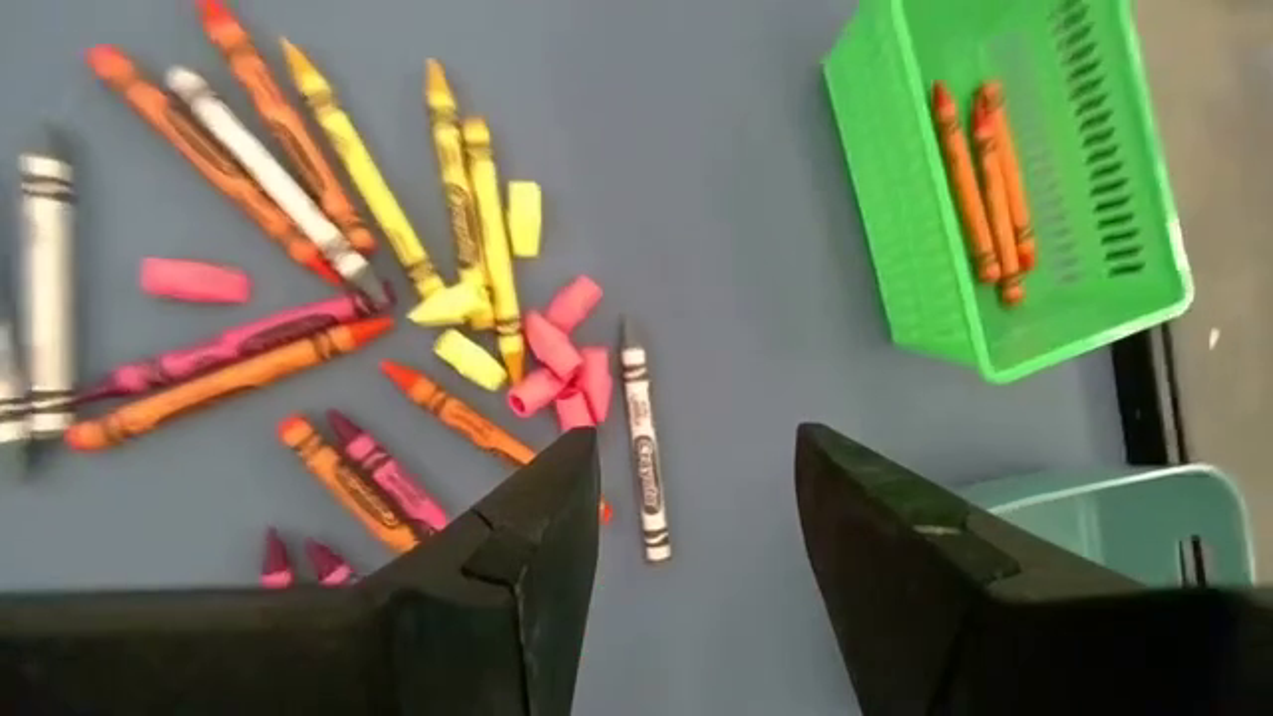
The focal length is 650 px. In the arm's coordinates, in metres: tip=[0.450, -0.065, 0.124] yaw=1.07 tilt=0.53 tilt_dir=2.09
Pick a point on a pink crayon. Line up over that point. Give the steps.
Pink crayon: pixel (577, 299)
Going straight down, the gripper lands at: (559, 436)
Gap right in the image ≈ 0.004 m
Gap up in the image ≈ 0.048 m
Image right, in the arm's axes = (cos(yaw), sin(yaw)) = (cos(1.07), sin(1.07)) = (0.480, 0.877)
Image up, in the arm's axes = (-sin(yaw), cos(yaw)) = (-0.877, 0.480)
Move = gap right · image right + gap up · image up = 0.004 · (0.480, 0.877) + 0.048 · (-0.877, 0.480) = (-0.040, 0.027) m
Goal = tip + move = (0.450, -0.065) + (-0.040, 0.027) = (0.410, -0.038) m
Distance to move = √((-0.040)² + 0.027²) = 0.048 m
Lined up to begin with (within 0.02 m)? 0.048 ≥ 0.02, so no
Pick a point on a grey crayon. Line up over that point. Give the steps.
Grey crayon: pixel (46, 257)
Going straight down, the gripper lands at: (559, 436)
Gap right in the image ≈ -0.148 m
Gap up in the image ≈ 0.052 m
Image right, in the arm's axes = (cos(yaw), sin(yaw)) = (cos(1.07), sin(1.07)) = (0.480, 0.877)
Image up, in the arm's axes = (-sin(yaw), cos(yaw)) = (-0.877, 0.480)
Move = gap right · image right + gap up · image up = -0.148 · (0.480, 0.877) + 0.052 · (-0.877, 0.480) = (-0.117, -0.105) m
Goal = tip + move = (0.450, -0.065) + (-0.117, -0.105) = (0.333, -0.170) m
Distance to move = √((-0.117)² + (-0.105)²) = 0.157 m
Lined up to begin with (within 0.02 m)? 0.157 ≥ 0.02, so no
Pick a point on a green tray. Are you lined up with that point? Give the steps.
Green tray: pixel (1049, 46)
Going straight down, the gripper lands at: (559, 436)
Gap right in the image ≈ 0.202 m
Gap up in the image ≈ 0.162 m
Image right, in the arm's axes = (cos(yaw), sin(yaw)) = (cos(1.07), sin(1.07)) = (0.480, 0.877)
Image up, in the arm's axes = (-sin(yaw), cos(yaw)) = (-0.877, 0.480)
Move = gap right · image right + gap up · image up = 0.202 · (0.480, 0.877) + 0.162 · (-0.877, 0.480) = (-0.045, 0.255) m
Goal = tip + move = (0.450, -0.065) + (-0.045, 0.255) = (0.405, 0.190) m
Distance to move = √((-0.045)² + 0.255²) = 0.259 m
Lined up (within 0.02 m)? 0.259 ≥ 0.02, so no
